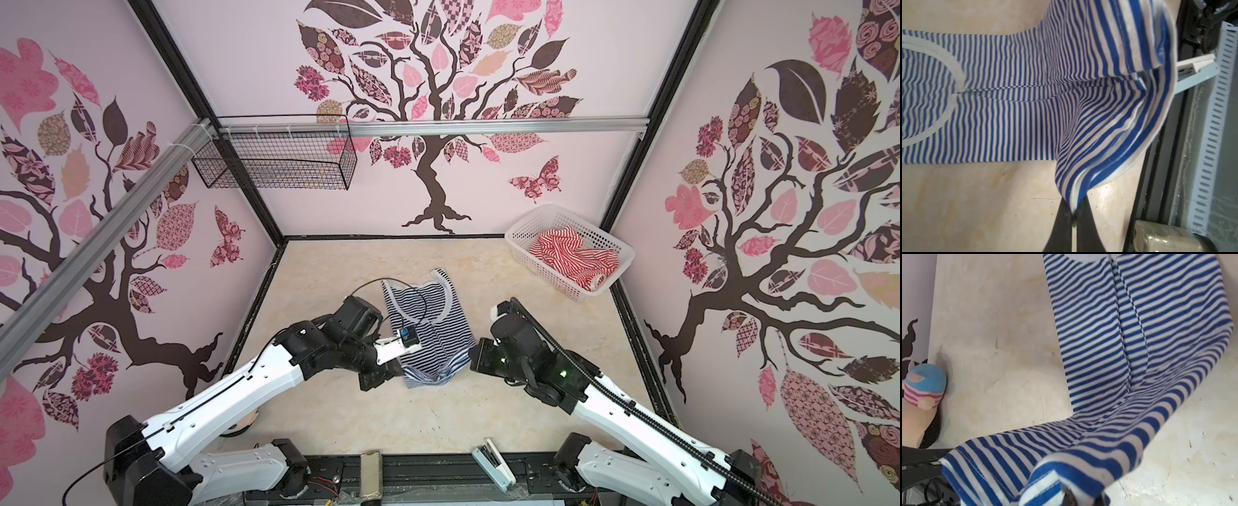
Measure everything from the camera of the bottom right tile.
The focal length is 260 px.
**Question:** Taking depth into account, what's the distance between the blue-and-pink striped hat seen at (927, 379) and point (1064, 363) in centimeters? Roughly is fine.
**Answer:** roughly 33cm

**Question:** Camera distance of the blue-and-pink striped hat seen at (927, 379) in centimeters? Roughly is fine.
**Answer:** I'd estimate 53cm.

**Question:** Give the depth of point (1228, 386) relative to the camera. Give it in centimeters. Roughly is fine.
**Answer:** The camera is 23cm from point (1228, 386).

